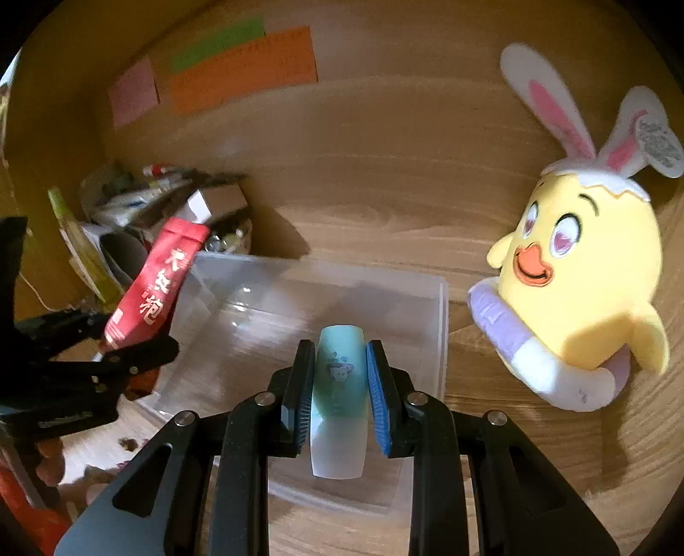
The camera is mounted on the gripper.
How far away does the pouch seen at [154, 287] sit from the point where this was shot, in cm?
15.1 cm.

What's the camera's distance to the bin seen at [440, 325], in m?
0.155 m.

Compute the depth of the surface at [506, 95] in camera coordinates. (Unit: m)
0.147 m.

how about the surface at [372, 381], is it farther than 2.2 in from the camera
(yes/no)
Yes.

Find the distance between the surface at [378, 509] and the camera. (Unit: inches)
5.1 in.

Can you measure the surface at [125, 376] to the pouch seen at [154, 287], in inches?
2.7 in.

